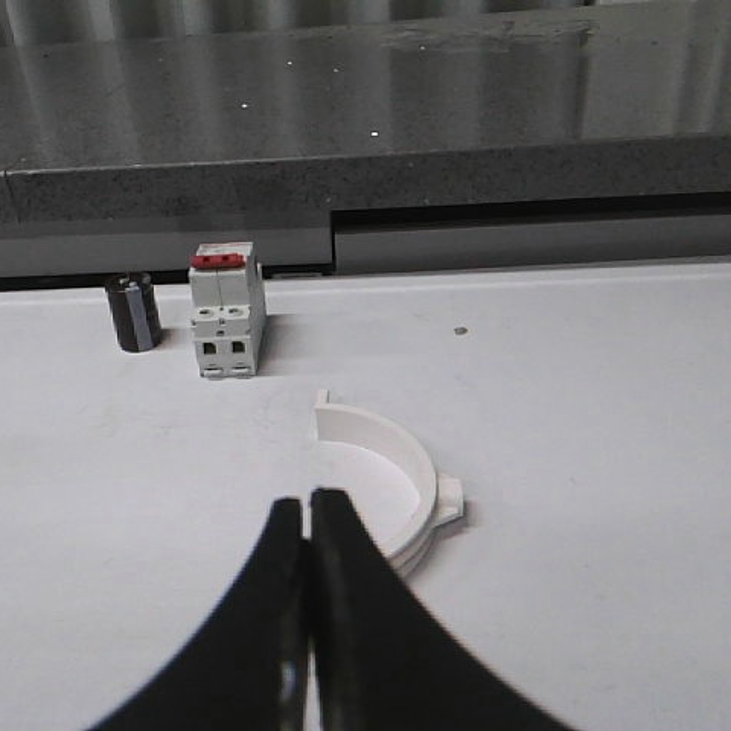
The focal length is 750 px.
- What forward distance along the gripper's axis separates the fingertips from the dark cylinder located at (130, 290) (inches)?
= 14.4
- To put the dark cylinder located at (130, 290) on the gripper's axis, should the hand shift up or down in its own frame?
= down
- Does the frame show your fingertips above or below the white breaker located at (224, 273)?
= below
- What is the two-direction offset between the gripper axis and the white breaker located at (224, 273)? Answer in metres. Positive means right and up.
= -0.052, -0.044
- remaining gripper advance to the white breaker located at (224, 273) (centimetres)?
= 33.5
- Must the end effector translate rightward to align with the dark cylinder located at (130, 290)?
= no
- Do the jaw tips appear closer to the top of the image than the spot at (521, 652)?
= yes
